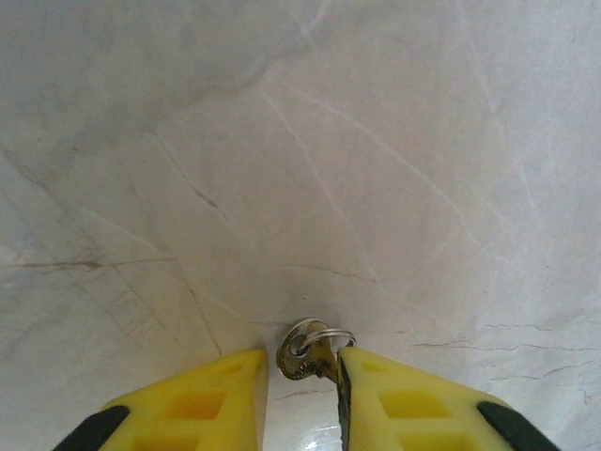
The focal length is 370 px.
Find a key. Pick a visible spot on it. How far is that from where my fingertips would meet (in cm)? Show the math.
Where the fingertips would meet: pixel (302, 366), depth ≈ 9.3 cm
Key: pixel (314, 349), depth ≈ 9.2 cm
Forward = object depth − fingertip depth = 9.2 − 9.3 = -0.1 cm
Right of the fingertips ≈ 0.3 cm
Down from the fingertips ≈ -0.5 cm
Total distance = √(forward² + right² + down²) = √((-0.1)² + 0.3² + (-0.5)²) = 0.6 cm
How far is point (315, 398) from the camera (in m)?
0.107
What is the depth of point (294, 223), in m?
0.076
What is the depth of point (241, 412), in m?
0.062
